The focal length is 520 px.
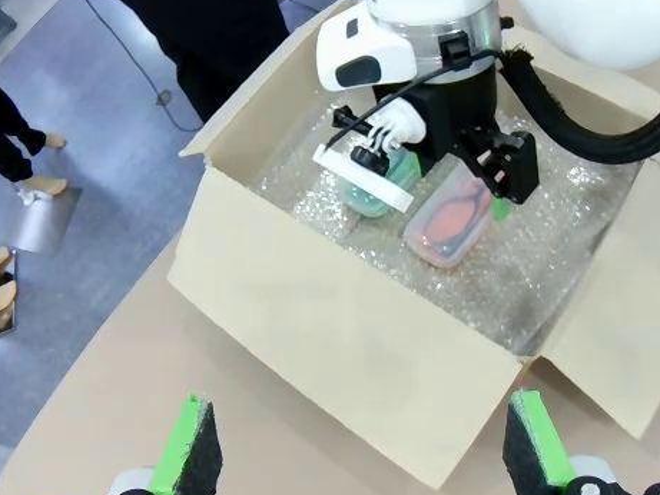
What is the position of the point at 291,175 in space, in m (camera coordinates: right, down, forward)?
(-0.044, -0.081, 0.579)

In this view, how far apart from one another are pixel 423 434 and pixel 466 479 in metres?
0.078

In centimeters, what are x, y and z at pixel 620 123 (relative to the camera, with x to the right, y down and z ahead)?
(27.6, -12.1, 43.3)

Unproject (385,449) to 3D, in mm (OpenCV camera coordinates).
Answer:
(45, 164, 397)

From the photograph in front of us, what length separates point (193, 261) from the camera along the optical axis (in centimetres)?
49.5

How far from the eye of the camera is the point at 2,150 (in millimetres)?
1606

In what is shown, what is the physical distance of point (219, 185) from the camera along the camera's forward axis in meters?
0.482

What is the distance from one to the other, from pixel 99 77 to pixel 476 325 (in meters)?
2.239

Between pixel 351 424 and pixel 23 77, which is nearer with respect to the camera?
pixel 351 424

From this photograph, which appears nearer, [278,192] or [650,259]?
[650,259]

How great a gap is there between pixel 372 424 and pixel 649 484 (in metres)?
0.261

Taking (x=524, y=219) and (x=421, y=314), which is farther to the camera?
(x=524, y=219)

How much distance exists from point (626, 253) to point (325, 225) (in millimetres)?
298

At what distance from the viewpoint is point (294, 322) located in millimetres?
439

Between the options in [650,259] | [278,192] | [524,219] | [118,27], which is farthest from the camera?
[118,27]

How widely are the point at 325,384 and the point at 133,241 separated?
4.742ft

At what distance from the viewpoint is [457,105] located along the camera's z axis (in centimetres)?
35.4

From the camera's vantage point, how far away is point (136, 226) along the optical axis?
5.649ft

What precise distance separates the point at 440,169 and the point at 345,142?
103 mm

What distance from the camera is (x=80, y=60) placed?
2257mm

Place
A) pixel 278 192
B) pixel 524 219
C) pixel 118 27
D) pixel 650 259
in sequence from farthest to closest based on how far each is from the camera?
pixel 118 27
pixel 278 192
pixel 524 219
pixel 650 259

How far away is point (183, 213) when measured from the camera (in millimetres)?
1704

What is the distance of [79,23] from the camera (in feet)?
7.953
